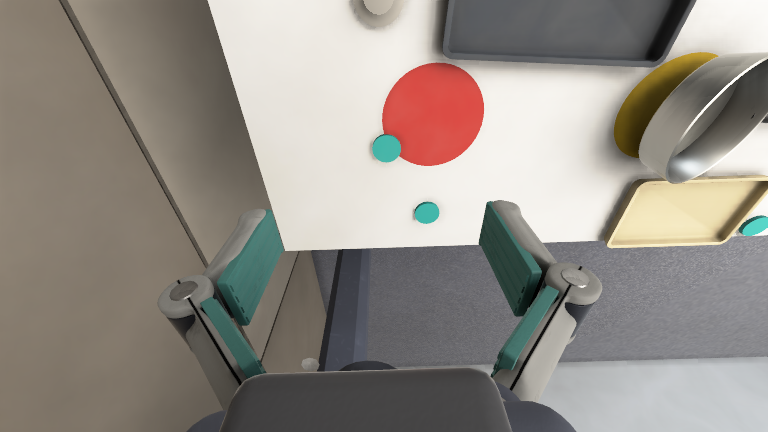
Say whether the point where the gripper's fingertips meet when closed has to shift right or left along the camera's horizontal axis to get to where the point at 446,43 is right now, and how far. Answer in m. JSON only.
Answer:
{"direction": "right", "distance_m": 0.057}

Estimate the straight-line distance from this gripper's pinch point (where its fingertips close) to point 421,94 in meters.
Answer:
0.204

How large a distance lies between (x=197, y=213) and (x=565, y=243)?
1.501 m

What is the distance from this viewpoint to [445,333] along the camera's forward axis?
1.808m

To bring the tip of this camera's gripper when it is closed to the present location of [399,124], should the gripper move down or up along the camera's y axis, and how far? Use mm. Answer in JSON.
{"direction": "up", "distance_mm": 103}

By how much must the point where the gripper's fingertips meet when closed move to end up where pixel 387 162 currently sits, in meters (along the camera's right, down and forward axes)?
(0.006, -0.067, 0.198)

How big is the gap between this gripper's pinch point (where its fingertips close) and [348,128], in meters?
0.204

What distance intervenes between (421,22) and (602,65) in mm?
170

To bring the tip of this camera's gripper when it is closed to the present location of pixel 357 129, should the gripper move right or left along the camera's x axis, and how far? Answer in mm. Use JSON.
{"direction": "left", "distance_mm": 27}

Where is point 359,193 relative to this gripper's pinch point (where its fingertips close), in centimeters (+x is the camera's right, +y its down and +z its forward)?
(-2.9, -3.3, 22.2)

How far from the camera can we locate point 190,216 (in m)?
0.548

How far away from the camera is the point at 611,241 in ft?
1.278

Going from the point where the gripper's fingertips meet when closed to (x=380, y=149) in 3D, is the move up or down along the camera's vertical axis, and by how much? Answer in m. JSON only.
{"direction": "up", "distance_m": 0.079}

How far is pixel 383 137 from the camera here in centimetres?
31.2

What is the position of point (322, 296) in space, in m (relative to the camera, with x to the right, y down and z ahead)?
(-0.342, 0.448, 1.592)

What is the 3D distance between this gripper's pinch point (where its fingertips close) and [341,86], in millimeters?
206

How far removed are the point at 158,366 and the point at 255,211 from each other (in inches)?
20.31

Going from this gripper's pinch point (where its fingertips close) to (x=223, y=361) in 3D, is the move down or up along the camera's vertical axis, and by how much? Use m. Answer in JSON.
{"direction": "down", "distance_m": 0.032}

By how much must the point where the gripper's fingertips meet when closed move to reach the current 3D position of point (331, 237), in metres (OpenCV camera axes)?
(-0.071, 0.025, 0.262)

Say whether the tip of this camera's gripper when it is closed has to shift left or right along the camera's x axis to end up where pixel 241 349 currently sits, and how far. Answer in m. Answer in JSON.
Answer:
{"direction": "left", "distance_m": 0.035}
